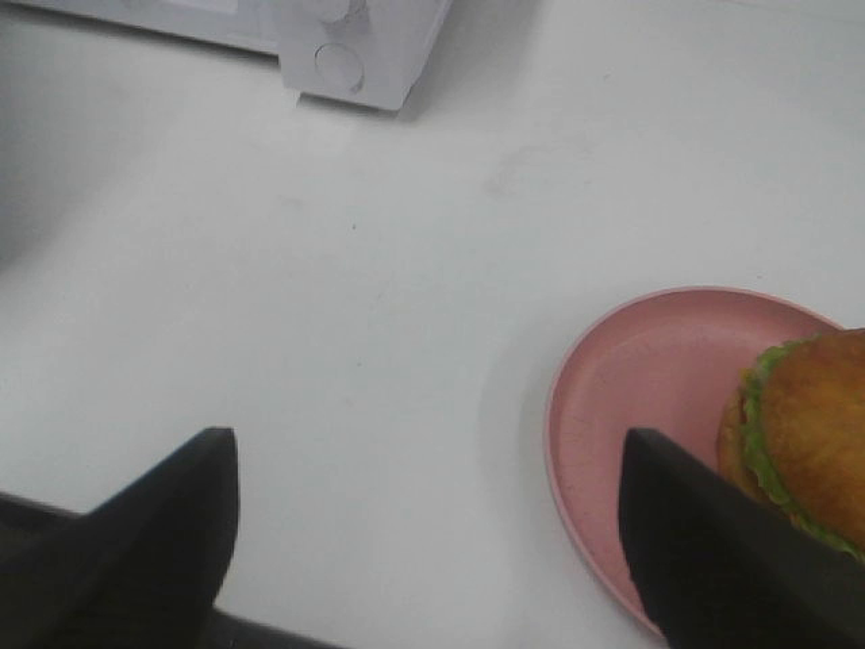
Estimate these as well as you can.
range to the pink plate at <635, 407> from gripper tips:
28cm
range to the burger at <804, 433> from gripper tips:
21cm
